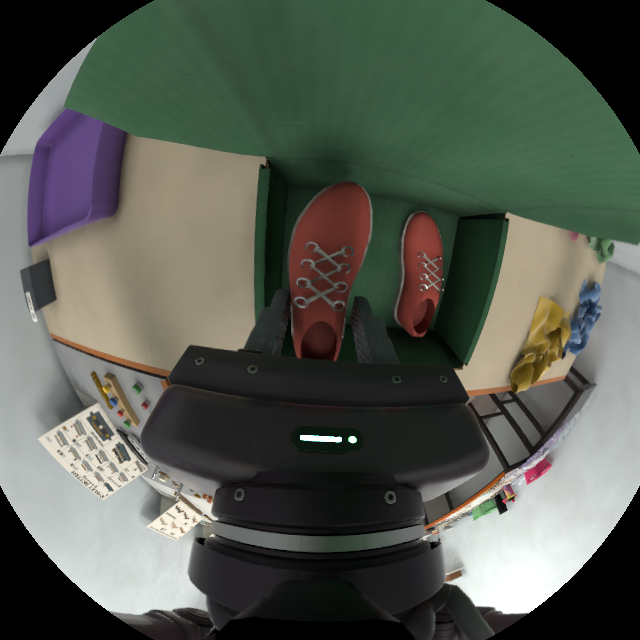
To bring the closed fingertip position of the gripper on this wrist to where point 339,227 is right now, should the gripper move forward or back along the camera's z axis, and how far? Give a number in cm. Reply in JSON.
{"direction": "back", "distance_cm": 3.4}

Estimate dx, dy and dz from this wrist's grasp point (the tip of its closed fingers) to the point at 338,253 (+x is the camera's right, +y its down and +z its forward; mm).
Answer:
(10, -29, -33)

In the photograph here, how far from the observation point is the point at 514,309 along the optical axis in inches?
10.50

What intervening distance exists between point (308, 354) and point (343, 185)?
124mm

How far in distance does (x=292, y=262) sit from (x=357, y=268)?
0.04m

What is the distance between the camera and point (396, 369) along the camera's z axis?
77 mm

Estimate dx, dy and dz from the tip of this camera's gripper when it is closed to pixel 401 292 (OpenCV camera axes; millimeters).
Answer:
(96, -21, 81)

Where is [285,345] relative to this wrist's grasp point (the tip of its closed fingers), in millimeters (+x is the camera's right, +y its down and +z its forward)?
(-37, 38, 60)

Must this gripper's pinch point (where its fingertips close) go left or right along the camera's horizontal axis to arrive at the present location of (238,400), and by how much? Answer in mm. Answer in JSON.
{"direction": "left", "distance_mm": 25}

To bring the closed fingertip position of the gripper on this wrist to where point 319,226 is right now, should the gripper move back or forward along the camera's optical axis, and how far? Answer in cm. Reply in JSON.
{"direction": "back", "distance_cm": 3.4}

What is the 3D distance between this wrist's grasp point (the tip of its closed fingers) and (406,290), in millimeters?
120

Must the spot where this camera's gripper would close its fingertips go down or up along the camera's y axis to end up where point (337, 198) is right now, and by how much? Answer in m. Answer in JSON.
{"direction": "up", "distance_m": 0.066}

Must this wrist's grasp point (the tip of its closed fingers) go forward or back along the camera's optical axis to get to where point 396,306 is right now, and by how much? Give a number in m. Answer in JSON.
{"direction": "forward", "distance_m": 0.089}

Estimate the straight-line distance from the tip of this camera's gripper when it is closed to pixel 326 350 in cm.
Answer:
3.5

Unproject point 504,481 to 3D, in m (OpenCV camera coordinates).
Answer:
(1.250, 1.094, 0.786)

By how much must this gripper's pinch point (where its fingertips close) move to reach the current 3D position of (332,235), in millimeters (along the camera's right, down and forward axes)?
(7, -42, -33)

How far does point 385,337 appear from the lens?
0.381ft

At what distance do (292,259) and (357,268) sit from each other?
1.74 inches

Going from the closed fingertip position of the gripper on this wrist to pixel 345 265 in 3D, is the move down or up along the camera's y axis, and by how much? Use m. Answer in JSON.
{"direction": "up", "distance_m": 0.022}

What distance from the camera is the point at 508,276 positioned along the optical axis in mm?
244
